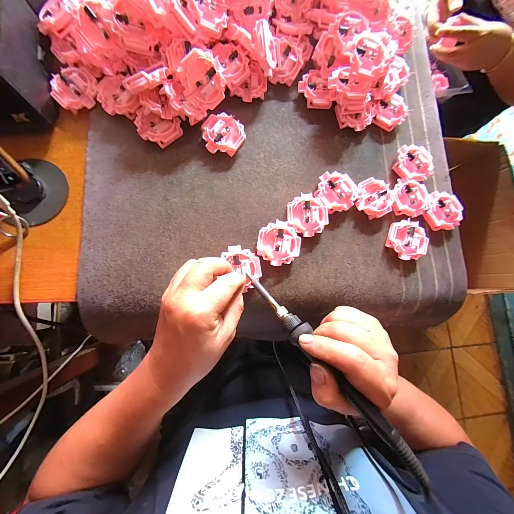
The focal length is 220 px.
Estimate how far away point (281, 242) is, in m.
0.262
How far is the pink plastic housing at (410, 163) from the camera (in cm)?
31.3
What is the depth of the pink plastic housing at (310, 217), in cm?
28.1
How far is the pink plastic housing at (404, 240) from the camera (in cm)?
29.2
